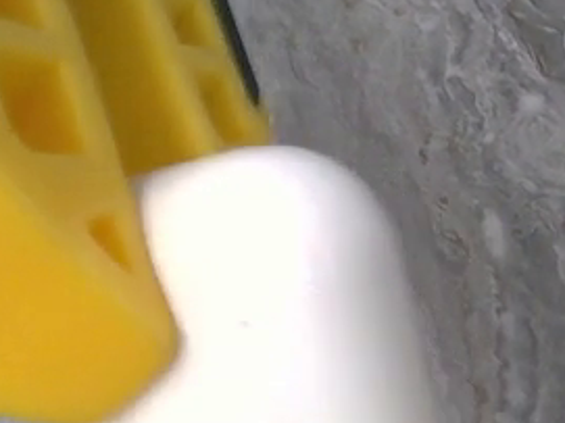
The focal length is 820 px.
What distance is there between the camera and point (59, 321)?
76mm

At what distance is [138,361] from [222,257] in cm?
1.3

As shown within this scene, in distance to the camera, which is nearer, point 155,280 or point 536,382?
point 155,280

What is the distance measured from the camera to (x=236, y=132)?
0.11m

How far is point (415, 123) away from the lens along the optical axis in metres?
0.49

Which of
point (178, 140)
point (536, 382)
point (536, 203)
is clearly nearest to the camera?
point (178, 140)

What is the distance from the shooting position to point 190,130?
102 mm

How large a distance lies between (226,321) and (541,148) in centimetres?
43.9

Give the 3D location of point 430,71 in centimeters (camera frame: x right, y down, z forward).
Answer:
(9.6, -9.0, 51.9)

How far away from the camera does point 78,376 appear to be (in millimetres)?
80

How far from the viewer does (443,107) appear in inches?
19.70

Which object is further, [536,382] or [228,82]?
[536,382]

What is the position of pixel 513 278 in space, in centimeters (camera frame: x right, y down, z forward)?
(12.5, 3.6, 43.0)

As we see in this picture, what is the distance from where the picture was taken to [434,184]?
0.46 metres

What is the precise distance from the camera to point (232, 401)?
0.08m

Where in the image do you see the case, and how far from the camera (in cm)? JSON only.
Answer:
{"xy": [276, 396], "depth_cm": 8.2}

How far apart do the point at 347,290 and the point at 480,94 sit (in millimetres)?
452

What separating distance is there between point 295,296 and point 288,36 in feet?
1.52
